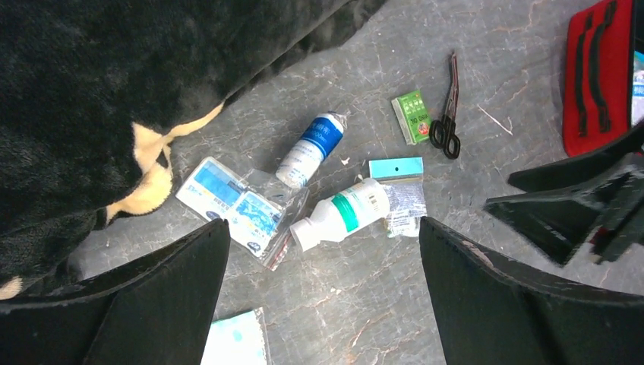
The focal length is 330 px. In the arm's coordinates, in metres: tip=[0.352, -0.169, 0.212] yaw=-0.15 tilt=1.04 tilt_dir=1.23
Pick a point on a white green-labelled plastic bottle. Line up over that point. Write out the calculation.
White green-labelled plastic bottle: pixel (342, 213)
Spot straight below the gripper: (267, 226)
Gap right in the picture ≈ 0.069 m
Gap up in the picture ≈ 0.011 m
Picture right, in the arm's axes = (cos(yaw), sin(yaw)) = (cos(-0.15), sin(-0.15)) = (0.989, -0.149)
Picture up, in the arm's axes = (-sin(yaw), cos(yaw)) = (0.149, 0.989)
Move = gap right × picture right + gap up × picture up = 0.069 × (0.989, -0.149) + 0.011 × (0.149, 0.989) = (0.070, 0.001) m
New position = tip + move = (0.352, -0.169) + (0.070, 0.001) = (0.422, -0.168) m
Length of the move = √(0.070² + 0.001²) = 0.070 m
Lined up before moving (within 0.02 m)? 0.070 ≥ 0.02, so no
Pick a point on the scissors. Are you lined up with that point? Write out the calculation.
Scissors: pixel (443, 138)
Spot straight below the gripper: (267, 226)
Gap right in the picture ≈ 0.210 m
Gap up in the picture ≈ 0.104 m
Picture right, in the arm's axes = (cos(yaw), sin(yaw)) = (cos(-0.15), sin(-0.15)) = (0.989, -0.149)
Picture up, in the arm's axes = (-sin(yaw), cos(yaw)) = (0.149, 0.989)
Move = gap right × picture right + gap up × picture up = 0.210 × (0.989, -0.149) + 0.104 × (0.149, 0.989) = (0.223, 0.072) m
New position = tip + move = (0.352, -0.169) + (0.223, 0.072) = (0.575, -0.097) m
Length of the move = √(0.223² + 0.072²) = 0.234 m
Lined up (within 0.02 m)? 0.234 ≥ 0.02, so no
